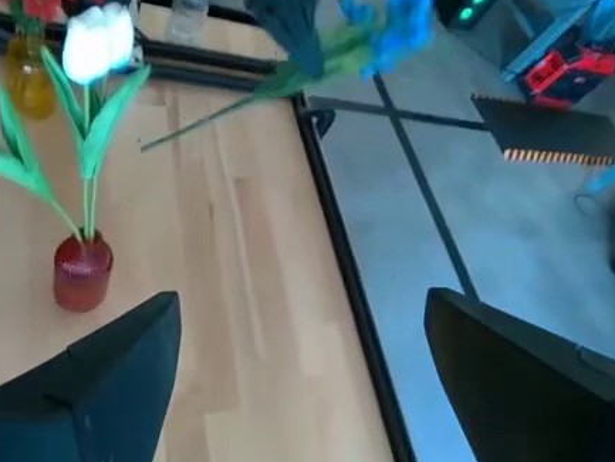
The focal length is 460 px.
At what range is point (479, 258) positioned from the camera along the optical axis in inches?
91.02

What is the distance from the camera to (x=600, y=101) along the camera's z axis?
12.887ft

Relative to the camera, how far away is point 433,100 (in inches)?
112.79

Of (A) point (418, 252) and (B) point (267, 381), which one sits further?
(A) point (418, 252)

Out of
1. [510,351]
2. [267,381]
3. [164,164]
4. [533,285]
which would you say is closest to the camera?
[510,351]

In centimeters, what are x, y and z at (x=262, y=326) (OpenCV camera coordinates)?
(-6.2, 12.7, 61.4)

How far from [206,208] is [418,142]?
2.082 metres

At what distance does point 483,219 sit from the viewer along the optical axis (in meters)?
2.483

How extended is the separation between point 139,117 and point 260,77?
0.843 ft

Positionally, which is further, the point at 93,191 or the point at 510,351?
the point at 93,191

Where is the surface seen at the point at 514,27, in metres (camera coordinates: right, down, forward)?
(1.538, -1.523, 3.657)

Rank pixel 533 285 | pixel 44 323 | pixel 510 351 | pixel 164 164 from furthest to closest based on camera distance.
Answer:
pixel 533 285, pixel 164 164, pixel 44 323, pixel 510 351

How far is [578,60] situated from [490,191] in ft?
4.326

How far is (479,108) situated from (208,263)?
2833 millimetres

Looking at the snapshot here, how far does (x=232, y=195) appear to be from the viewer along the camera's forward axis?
700 millimetres

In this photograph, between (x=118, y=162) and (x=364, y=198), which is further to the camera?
(x=364, y=198)

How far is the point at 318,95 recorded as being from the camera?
2393 mm

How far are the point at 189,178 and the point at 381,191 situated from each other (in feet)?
5.369

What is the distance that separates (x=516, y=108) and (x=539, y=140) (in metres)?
0.265

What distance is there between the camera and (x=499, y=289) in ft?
7.426

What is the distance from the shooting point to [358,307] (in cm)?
69.2

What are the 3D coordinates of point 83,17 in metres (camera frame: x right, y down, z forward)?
(-0.153, -0.145, 0.298)

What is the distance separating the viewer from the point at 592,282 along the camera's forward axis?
263.3cm
